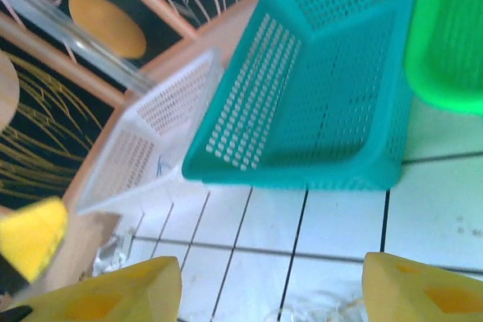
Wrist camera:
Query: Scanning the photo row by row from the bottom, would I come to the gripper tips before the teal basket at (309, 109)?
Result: Yes.
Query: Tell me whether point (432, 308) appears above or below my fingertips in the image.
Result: Below.
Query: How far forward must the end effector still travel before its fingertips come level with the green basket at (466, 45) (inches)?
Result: Roughly 9.0 inches.
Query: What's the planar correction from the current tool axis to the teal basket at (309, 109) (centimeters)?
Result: Right 6.2 centimeters, down 7.8 centimeters.
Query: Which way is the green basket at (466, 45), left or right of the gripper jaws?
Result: Right.
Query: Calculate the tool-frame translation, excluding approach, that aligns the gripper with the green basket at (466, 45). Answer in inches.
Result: Right 6.9 inches, up 1.2 inches.
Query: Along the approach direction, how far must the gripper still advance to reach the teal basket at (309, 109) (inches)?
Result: Roughly 14.4 inches.
